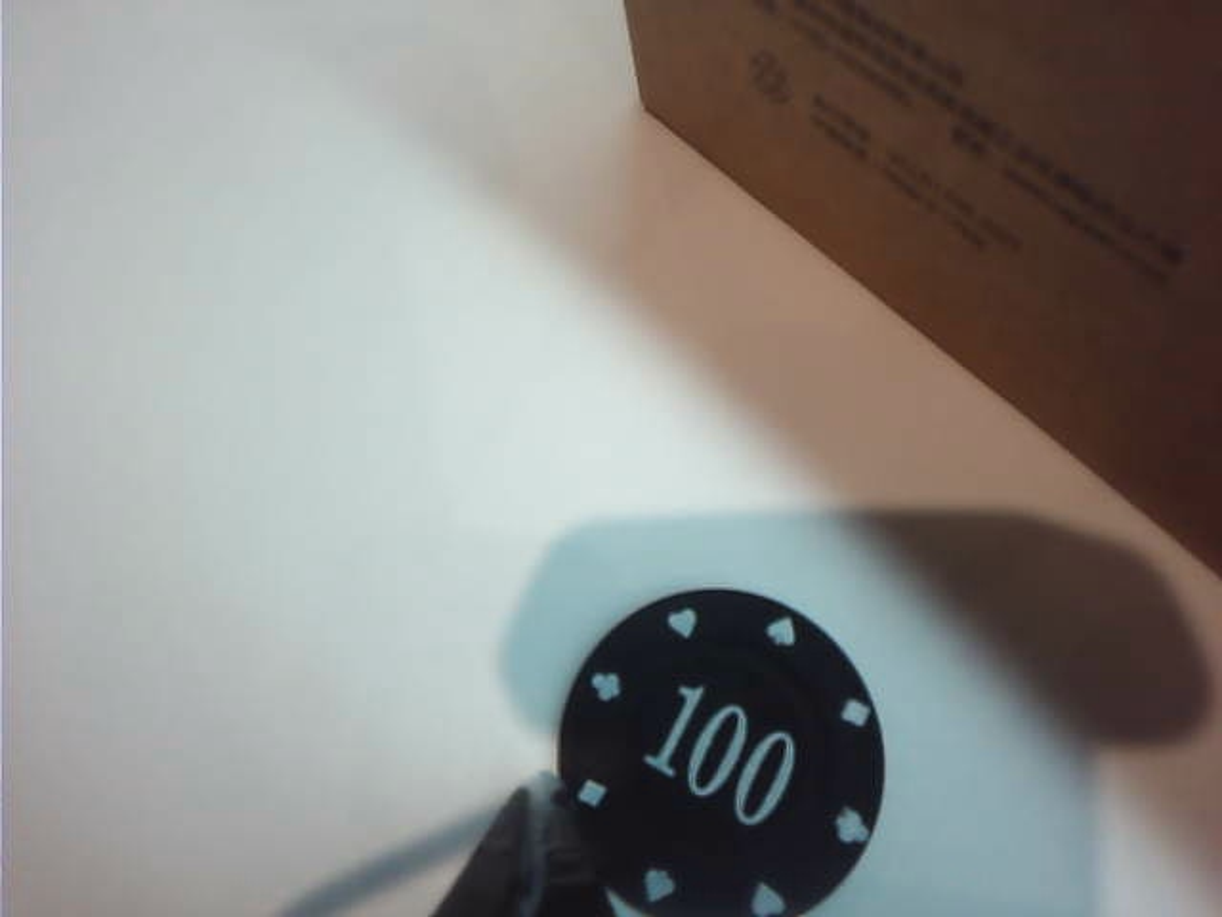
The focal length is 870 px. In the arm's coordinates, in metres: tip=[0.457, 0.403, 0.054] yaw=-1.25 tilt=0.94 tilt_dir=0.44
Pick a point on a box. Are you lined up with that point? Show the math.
Box: at (1003, 163)
Going straight down, the gripper lands at: (558, 795)
Offset right in the picture ≈ 0.049 m
Offset up in the picture ≈ 0.056 m
Picture right, in the arm's axes = (cos(yaw), sin(yaw)) = (cos(-1.25), sin(-1.25)) = (0.315, -0.949)
Picture up, in the arm's axes = (-sin(yaw), cos(yaw)) = (0.949, 0.315)
Move = offset right · picture right + offset up · picture up = 0.049 · (0.315, -0.949) + 0.056 · (0.949, 0.315) = (0.069, -0.029) m
New position = tip + move = (0.457, 0.403) + (0.069, -0.029) = (0.526, 0.374) m
Length of the move = √(0.069² + (-0.029)²) = 0.075 m
Lined up (within 0.02 m)? 0.075 ≥ 0.02, so no
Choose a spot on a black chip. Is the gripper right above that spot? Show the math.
Black chip: at (722, 740)
Going straight down, the gripper lands at: (558, 795)
Offset right in the picture ≈ 0.020 m
Offset up in the picture ≈ 0.007 m
Picture right, in the arm's axes = (cos(yaw), sin(yaw)) = (cos(-1.25), sin(-1.25)) = (0.315, -0.949)
Picture up, in the arm's axes = (-sin(yaw), cos(yaw)) = (0.949, 0.315)
Move = offset right · picture right + offset up · picture up = 0.020 · (0.315, -0.949) + 0.007 · (0.949, 0.315) = (0.013, -0.017) m
New position = tip + move = (0.457, 0.403) + (0.013, -0.017) = (0.470, 0.386) m
Length of the move = √(0.013² + (-0.017)²) = 0.021 m
Lined up (within 0.02 m)? 0.021 ≥ 0.02, so no
